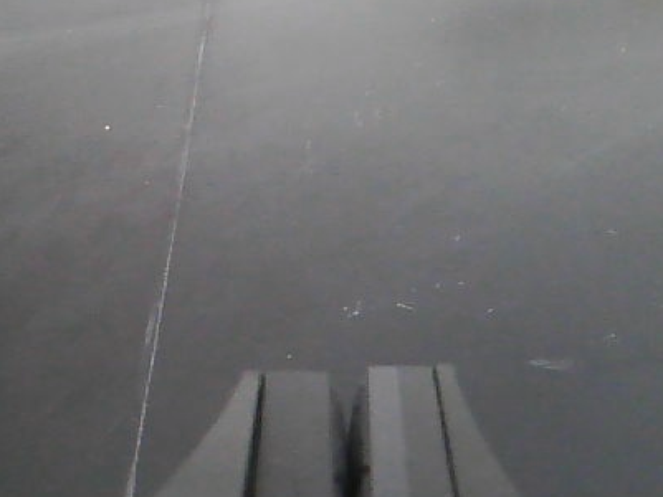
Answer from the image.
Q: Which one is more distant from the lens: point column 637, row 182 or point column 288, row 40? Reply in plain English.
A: From the camera's viewpoint, the farther of point column 637, row 182 and point column 288, row 40 is point column 288, row 40.
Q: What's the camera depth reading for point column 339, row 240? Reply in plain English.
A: Point column 339, row 240 sits 370 mm from the camera.
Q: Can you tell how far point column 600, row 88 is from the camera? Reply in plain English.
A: The picture puts point column 600, row 88 at a depth of 440 mm.
